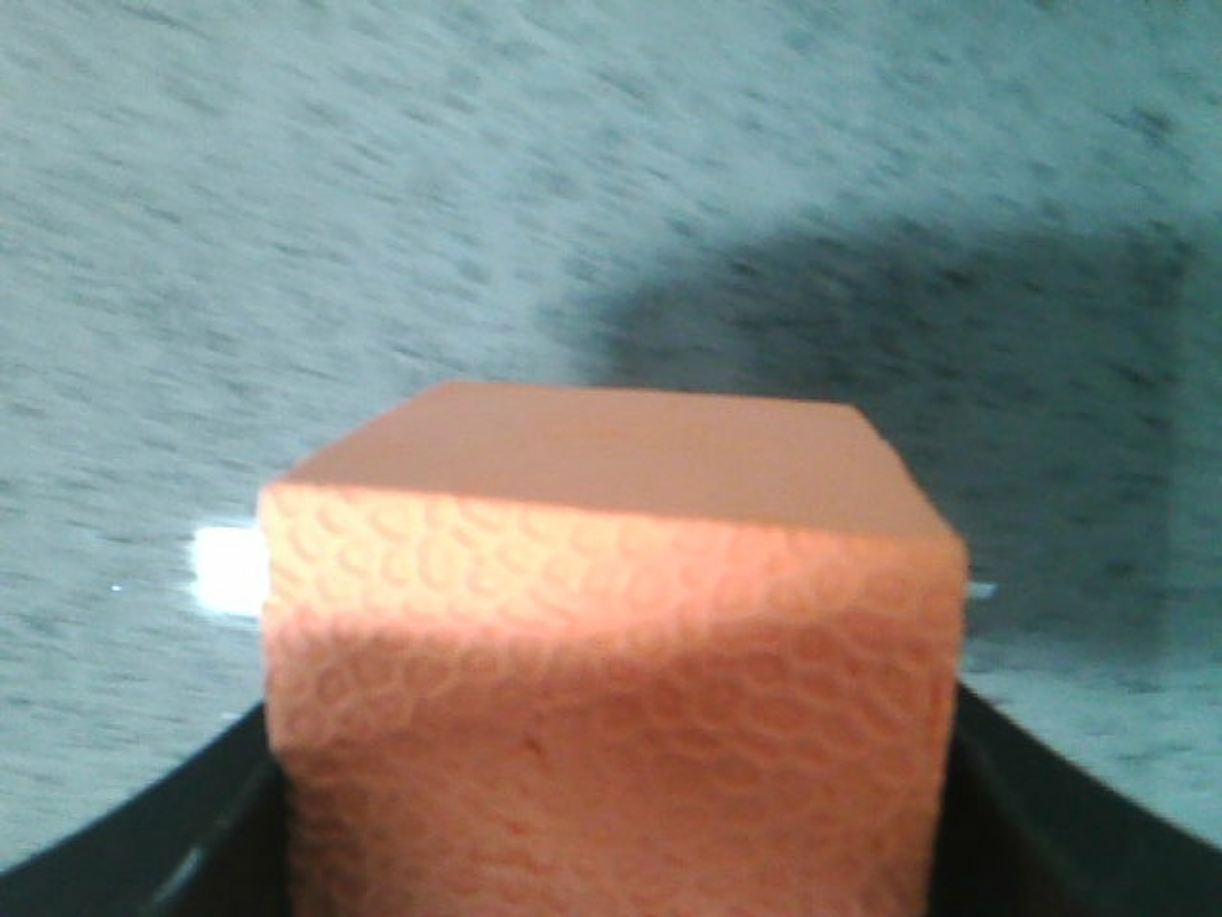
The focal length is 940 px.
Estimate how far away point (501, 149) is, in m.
0.167
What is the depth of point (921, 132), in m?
0.156
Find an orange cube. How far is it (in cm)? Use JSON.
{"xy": [613, 648], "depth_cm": 8.0}
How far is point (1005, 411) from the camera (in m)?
0.160
